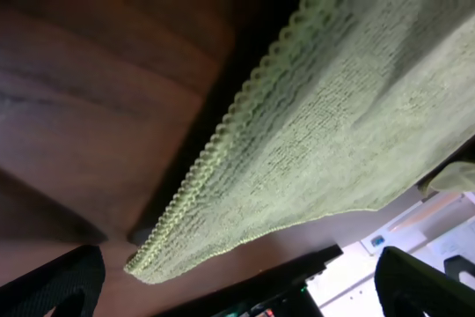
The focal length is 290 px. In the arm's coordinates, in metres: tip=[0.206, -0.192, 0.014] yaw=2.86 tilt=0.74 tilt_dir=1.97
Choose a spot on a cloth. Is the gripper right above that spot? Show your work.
Cloth: pixel (382, 79)
Where the gripper would land: (210, 216)
Error right in the picture ≈ 0.071 m
Error up in the picture ≈ 0.030 m
Picture right, in the arm's axes = (cos(yaw), sin(yaw)) = (cos(2.86), sin(2.86)) = (-0.961, 0.278)
Picture up, in the arm's axes = (-sin(yaw), cos(yaw)) = (-0.278, -0.961)
Move = error right · picture right + error up · picture up = 0.071 · (-0.961, 0.278) + 0.030 · (-0.278, -0.961) = (-0.077, -0.009) m
New position = tip + move = (0.206, -0.192) + (-0.077, -0.009) = (0.129, -0.201) m
Distance to move = √((-0.077)² + (-0.009)²) = 0.078 m
Lined up (within 0.02 m)? 0.078 ≥ 0.02, so no
